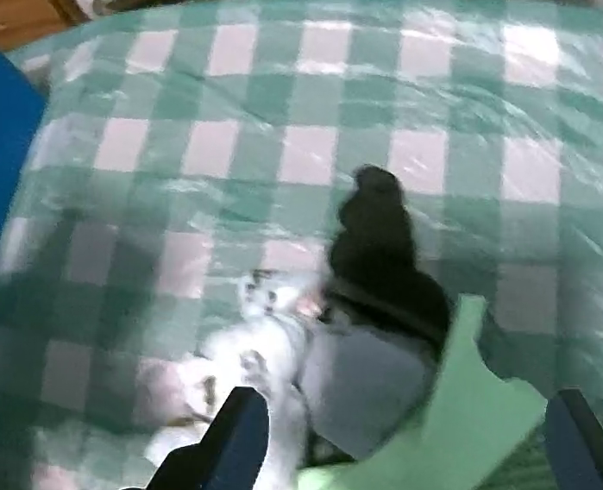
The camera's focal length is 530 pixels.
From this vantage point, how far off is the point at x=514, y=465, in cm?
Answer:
20.4 centimetres.
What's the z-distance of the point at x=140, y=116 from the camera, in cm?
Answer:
32.0 centimetres.
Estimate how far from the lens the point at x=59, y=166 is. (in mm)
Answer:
315 millimetres.
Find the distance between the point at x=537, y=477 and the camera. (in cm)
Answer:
19.8 centimetres.
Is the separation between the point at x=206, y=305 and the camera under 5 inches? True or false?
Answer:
False.
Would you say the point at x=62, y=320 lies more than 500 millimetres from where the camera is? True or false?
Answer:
False.
